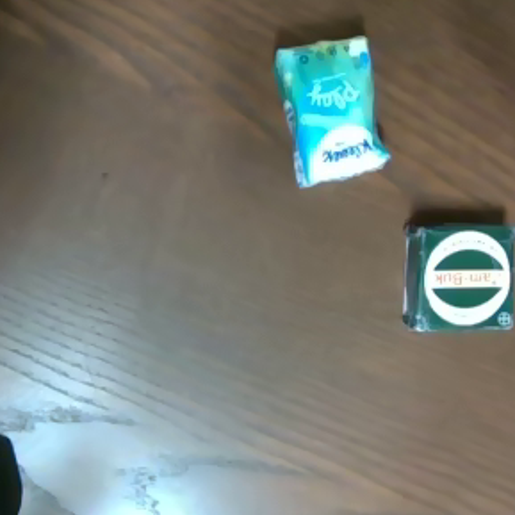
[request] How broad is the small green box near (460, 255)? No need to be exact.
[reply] Around 7 cm, I'd say.
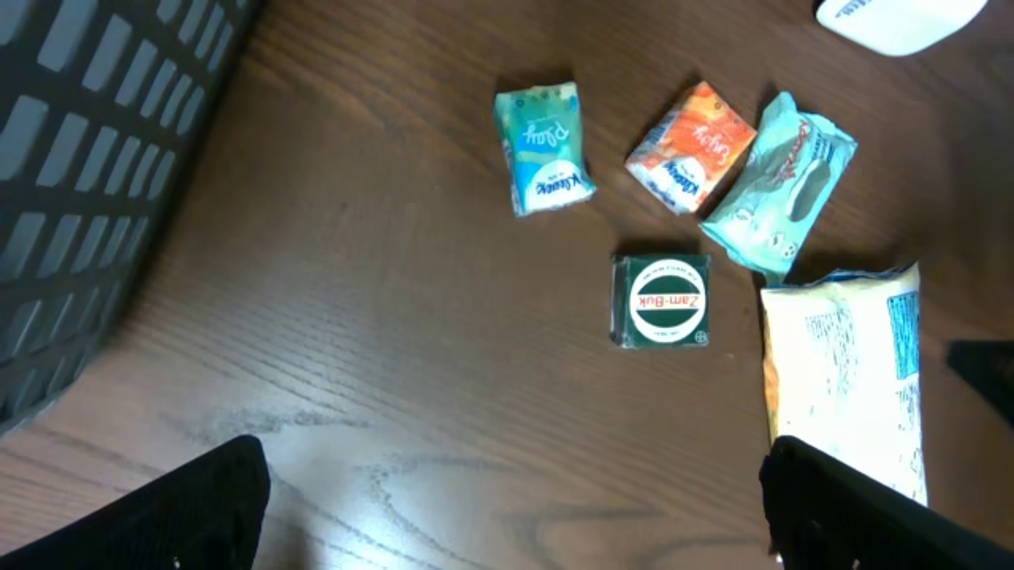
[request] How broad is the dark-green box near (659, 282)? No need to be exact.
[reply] Around 7 cm, I'd say.
